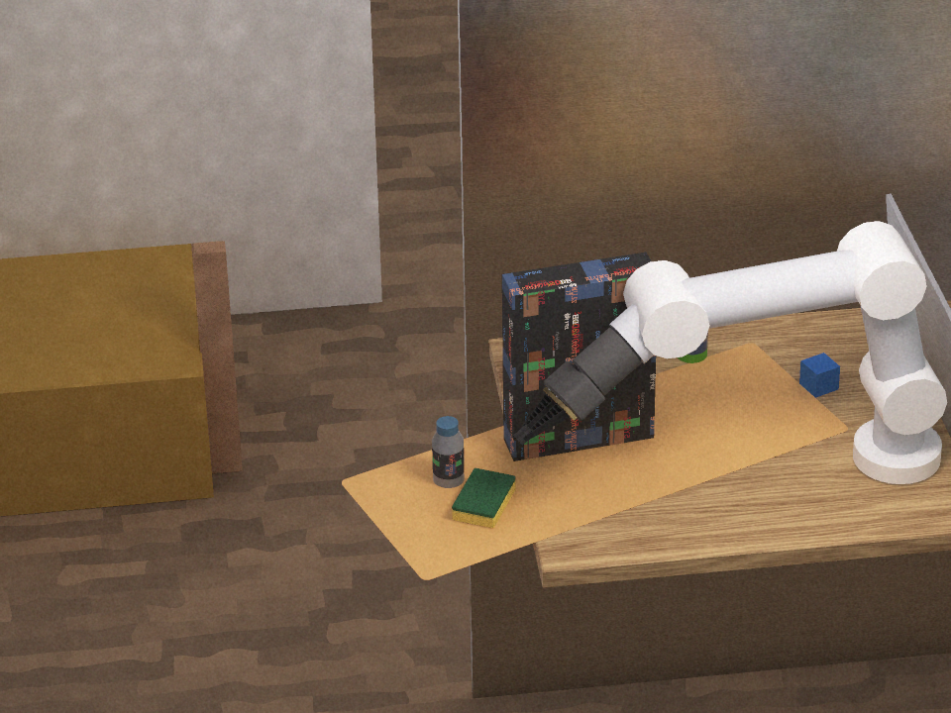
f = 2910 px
Width of the cube @ (819, 374) please. I need it in cm.
Answer: 6 centimeters.
depth from camera for the sponge @ (483, 498)
I need it in cm.
Answer: 395 centimeters.
Please tell me the depth of the bottle @ (448, 454) as seen from the camera. I need it in cm.
Answer: 397 centimeters.
If I'm looking through this camera, how far away is the cube @ (819, 374) in cm?
Answer: 415 centimeters.
distance from the sponge @ (483, 498) to the cube @ (819, 374) in cm?
Answer: 55 centimeters.
depth from camera for the box @ (558, 335)
I need it in cm.
Answer: 395 centimeters.
